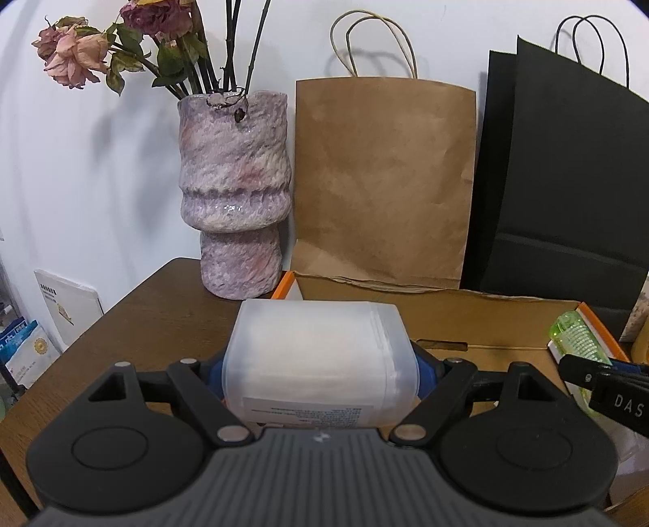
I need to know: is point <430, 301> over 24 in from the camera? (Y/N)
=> N.
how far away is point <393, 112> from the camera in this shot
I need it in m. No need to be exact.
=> It's 0.28 m away.
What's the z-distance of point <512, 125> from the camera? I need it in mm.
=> 212 mm, roughly.
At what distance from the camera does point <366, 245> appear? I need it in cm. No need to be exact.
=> Its depth is about 34 cm.
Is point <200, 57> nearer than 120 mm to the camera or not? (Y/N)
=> N.
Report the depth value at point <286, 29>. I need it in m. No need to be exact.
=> I'd estimate 0.30 m.
